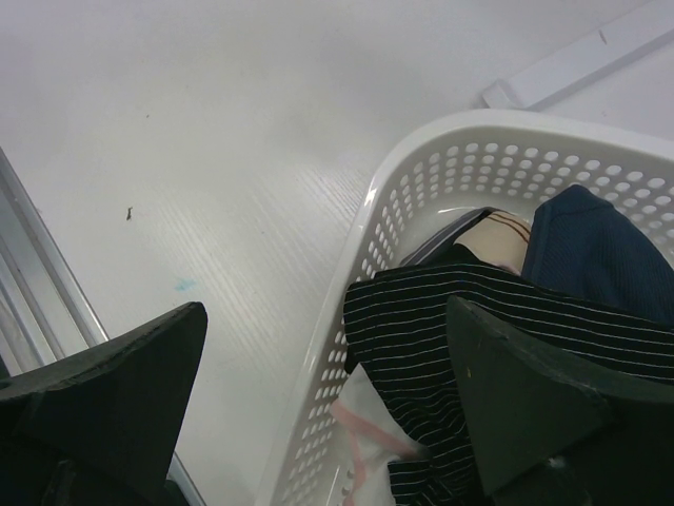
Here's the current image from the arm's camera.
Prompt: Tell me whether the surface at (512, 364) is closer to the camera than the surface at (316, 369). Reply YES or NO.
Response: YES.

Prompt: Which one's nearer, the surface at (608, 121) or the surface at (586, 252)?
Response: surface at (586, 252)

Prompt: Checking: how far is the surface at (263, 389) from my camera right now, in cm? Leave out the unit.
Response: 31.8

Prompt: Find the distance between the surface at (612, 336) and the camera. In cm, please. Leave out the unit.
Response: 18.3

